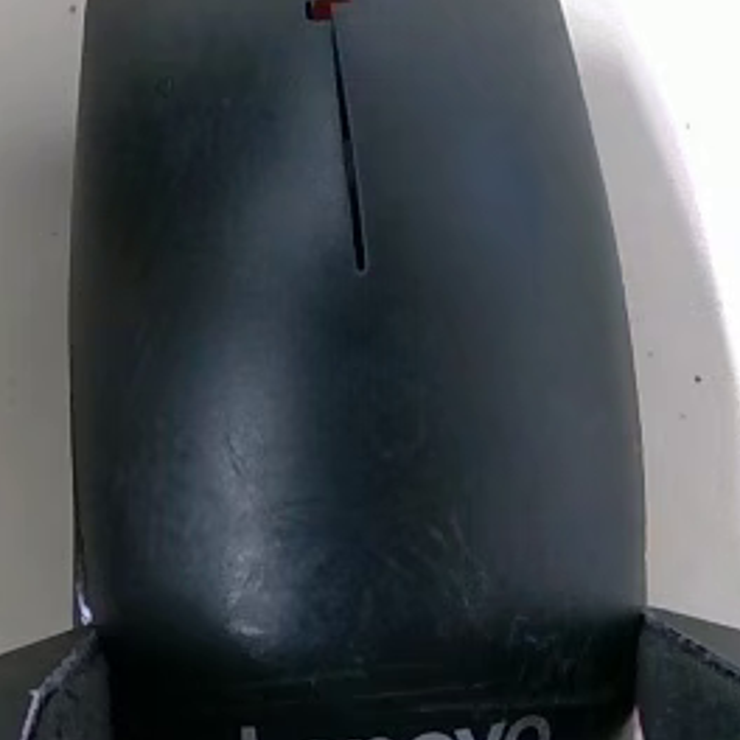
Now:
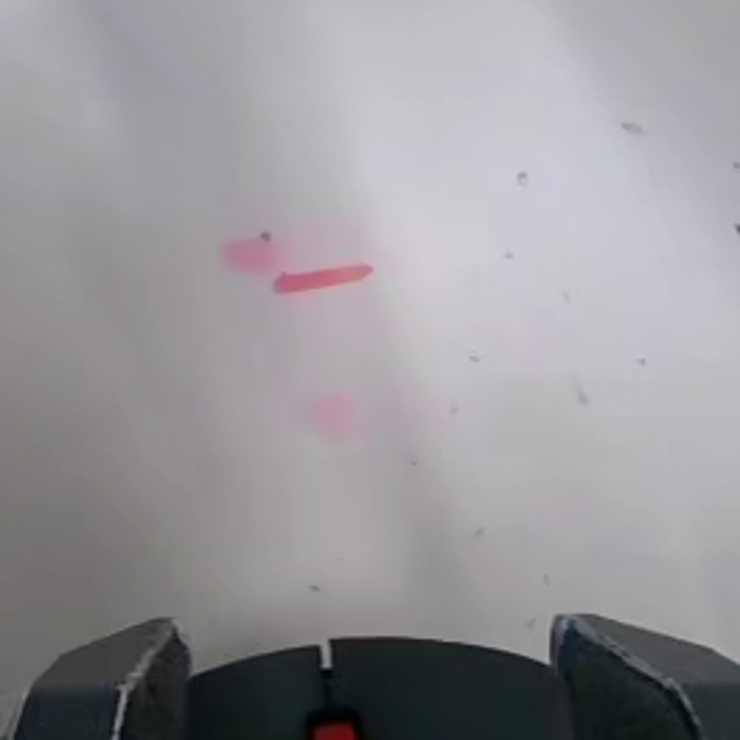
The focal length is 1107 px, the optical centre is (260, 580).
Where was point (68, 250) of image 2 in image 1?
out of view
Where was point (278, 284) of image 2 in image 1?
out of view
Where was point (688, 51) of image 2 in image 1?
out of view
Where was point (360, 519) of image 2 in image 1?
out of view
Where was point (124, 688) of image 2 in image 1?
on the gripper
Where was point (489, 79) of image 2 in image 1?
out of view
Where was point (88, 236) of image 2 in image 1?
out of view
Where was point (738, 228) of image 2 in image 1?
out of view
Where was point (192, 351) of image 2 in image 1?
out of view
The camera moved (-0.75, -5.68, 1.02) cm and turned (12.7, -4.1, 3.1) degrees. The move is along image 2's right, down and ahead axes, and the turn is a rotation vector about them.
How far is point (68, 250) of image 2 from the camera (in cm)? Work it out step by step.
Same point in image 1: out of view, so can't triangulate
Depth by eye: about 16.8 cm
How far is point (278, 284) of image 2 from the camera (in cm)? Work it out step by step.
Same point in image 1: out of view, so can't triangulate
Depth by eye: about 16.1 cm
